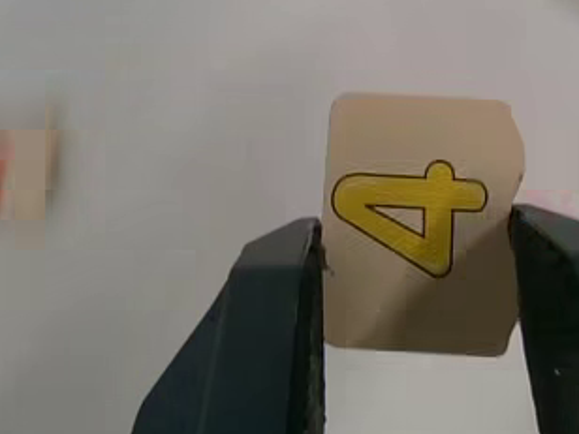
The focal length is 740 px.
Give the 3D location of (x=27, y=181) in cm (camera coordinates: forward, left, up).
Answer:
(22.2, 7.7, 1.1)

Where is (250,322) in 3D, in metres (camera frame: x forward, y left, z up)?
(0.073, 0.004, -0.010)

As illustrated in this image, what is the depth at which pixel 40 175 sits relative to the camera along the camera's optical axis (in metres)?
0.221

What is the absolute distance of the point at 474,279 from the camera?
0.098m

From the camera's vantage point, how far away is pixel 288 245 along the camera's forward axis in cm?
9.0

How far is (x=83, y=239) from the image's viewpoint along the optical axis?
0.708 feet

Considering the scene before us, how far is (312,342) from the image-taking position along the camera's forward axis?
0.076 metres

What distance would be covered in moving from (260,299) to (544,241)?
34 mm

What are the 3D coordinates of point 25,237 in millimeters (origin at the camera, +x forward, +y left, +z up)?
(220, 76, -6)

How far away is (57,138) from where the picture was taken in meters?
0.224

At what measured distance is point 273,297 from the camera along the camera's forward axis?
0.076m

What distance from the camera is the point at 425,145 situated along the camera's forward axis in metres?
0.099

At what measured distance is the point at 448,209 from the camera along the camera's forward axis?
0.098 metres
